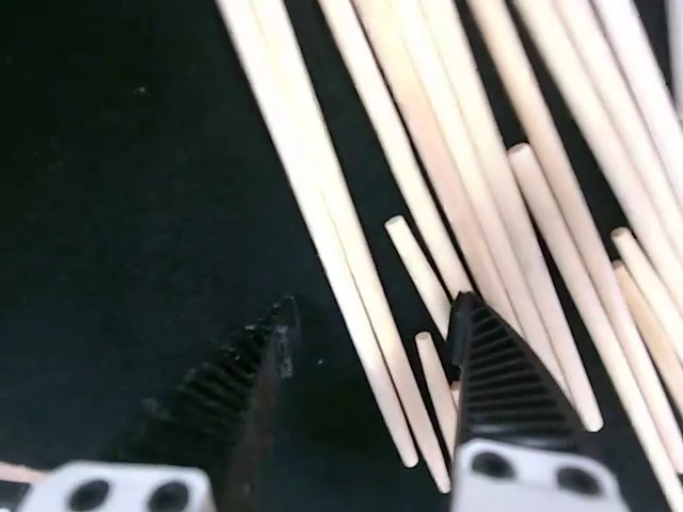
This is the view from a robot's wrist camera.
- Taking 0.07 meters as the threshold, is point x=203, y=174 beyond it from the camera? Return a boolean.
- True
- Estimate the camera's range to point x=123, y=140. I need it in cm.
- The depth is 10.5 centimeters.
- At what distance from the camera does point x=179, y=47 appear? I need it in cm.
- It's about 9.9 centimeters away.
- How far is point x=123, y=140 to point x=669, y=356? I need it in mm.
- It comes to 151 millimeters.
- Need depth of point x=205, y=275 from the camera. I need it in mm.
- Somewhere near 118 millimeters.
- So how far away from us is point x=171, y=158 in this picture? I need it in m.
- About 0.107 meters from the camera.
